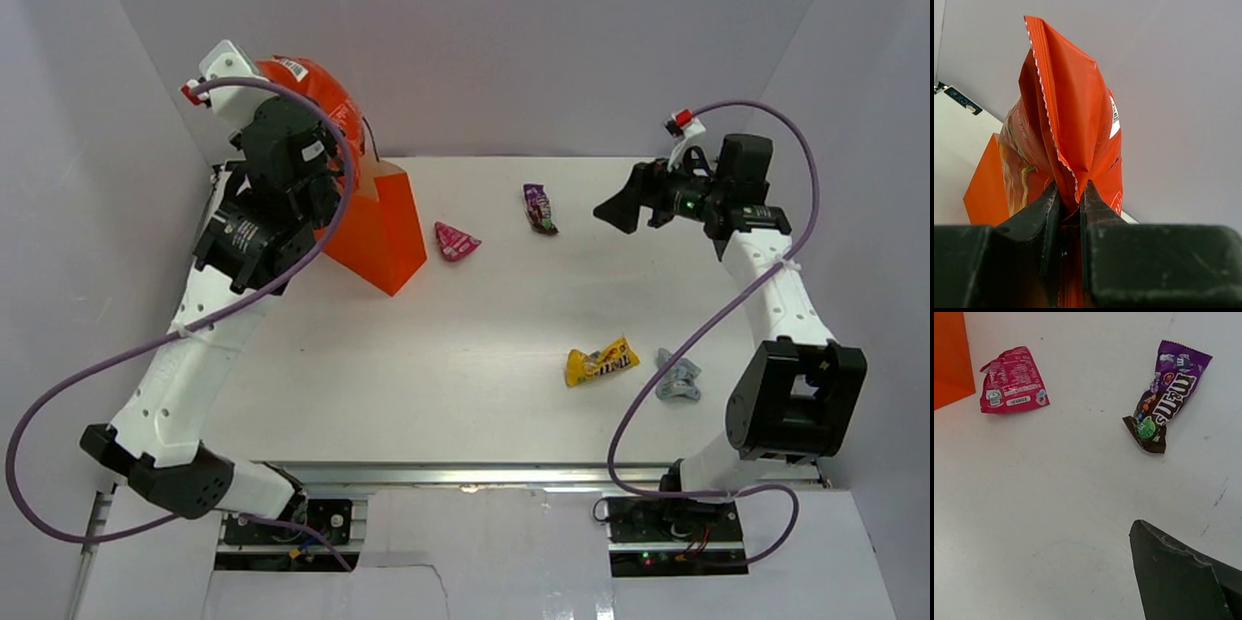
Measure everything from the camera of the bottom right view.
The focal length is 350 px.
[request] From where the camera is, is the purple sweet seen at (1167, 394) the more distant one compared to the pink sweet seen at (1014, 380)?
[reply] no
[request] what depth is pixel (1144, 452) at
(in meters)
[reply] 0.41 meters
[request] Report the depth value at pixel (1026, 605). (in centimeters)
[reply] 37 centimeters
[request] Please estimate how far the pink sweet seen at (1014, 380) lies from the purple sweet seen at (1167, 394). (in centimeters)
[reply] 20 centimeters
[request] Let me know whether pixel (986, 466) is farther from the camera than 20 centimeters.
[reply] yes
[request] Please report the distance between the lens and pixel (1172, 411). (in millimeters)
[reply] 401 millimeters
